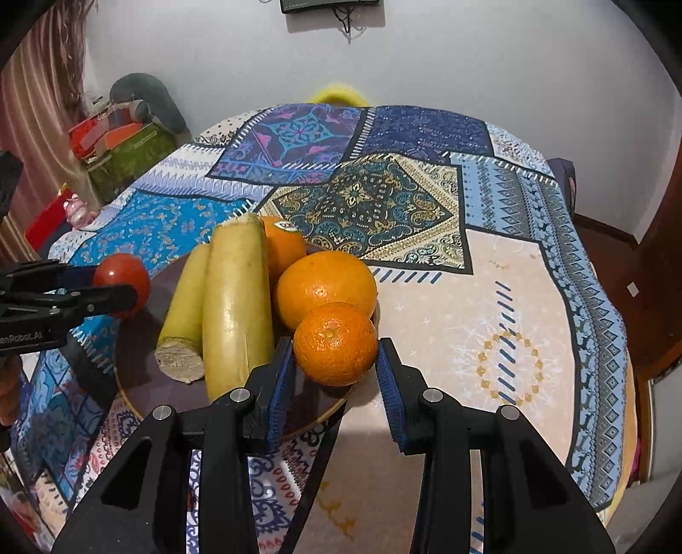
Measure the straight-line distance from the spot at (x=330, y=203) to the spot at (x=364, y=434).
1: 37 centimeters
2: 22 centimeters
3: 61 centimeters
2
Measure the straight-line distance from the spot at (x=223, y=126) to the spot at (x=379, y=492).
1: 33 centimeters
2: 20 centimeters
3: 55 centimeters
3
Measure the straight-line distance from the spot at (x=550, y=272) to the spot at (x=130, y=162).
1: 84 centimeters
2: 160 centimeters
3: 306 centimeters
2
Give the depth of the spot at (x=550, y=272) relative to the camera.
1: 31 centimeters
2: 12 centimeters
3: 19 centimeters
4: 49 centimeters
3
I want the one farther from the camera, the spot at (x=130, y=162) or the spot at (x=364, y=434).
1: the spot at (x=364, y=434)
2: the spot at (x=130, y=162)
2
Give me the range from the camera to the spot at (x=330, y=203).
1: 27 centimeters
2: 6 centimeters
3: 13 centimeters
4: 3 centimeters
1
